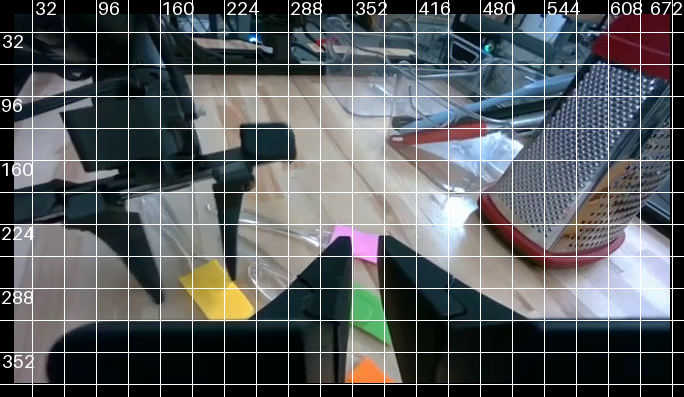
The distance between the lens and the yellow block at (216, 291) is 26 cm.
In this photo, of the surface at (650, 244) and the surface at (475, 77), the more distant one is the surface at (475, 77).
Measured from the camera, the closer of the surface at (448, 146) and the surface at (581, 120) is the surface at (581, 120).
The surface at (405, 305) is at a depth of 8 cm.
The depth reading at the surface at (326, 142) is 46 cm.
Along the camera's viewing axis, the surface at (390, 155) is 46 cm out.
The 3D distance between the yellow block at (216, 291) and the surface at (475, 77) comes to 52 cm.
